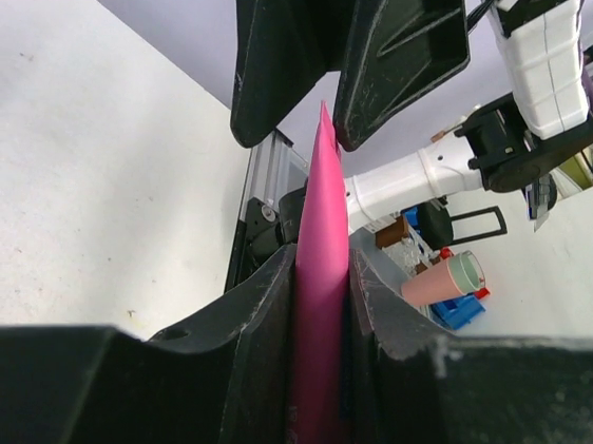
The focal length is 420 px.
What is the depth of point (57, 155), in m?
0.439
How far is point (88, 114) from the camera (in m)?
0.494
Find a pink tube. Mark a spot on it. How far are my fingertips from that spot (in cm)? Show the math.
Where the fingertips would meet: pixel (321, 256), depth ≈ 14.9 cm
Pink tube: pixel (318, 432), depth ≈ 10.7 cm
Forward = object depth - fingertip depth = 10.7 - 14.9 = -4.2 cm
Right of the fingertips ≈ 0.1 cm
Down from the fingertips ≈ 4.1 cm
Straight-line distance = √(forward² + right² + down²) = √((-4.2)² + 0.1² + 4.1²) = 5.9 cm
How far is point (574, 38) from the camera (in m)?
0.322
